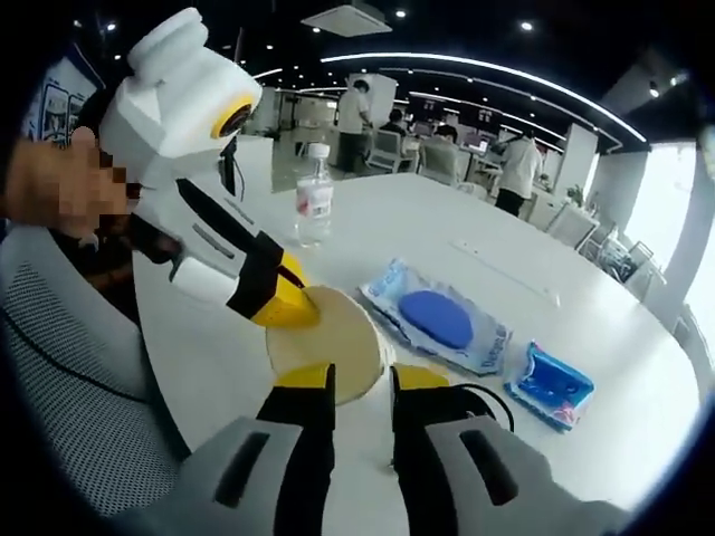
### quick q: the cup at (326, 341) under 8 cm from the cam?
no

### Let me check the distance from the cup at (326, 341) to point (323, 94). [centimeters] Digits only.
639.4

### Tell me how far into the scene point (359, 68) sits, measured from the camera. [centimeters] Digits only.
437.2

### what depth is point (465, 267) at
[centimeters] Digits only.
43.3

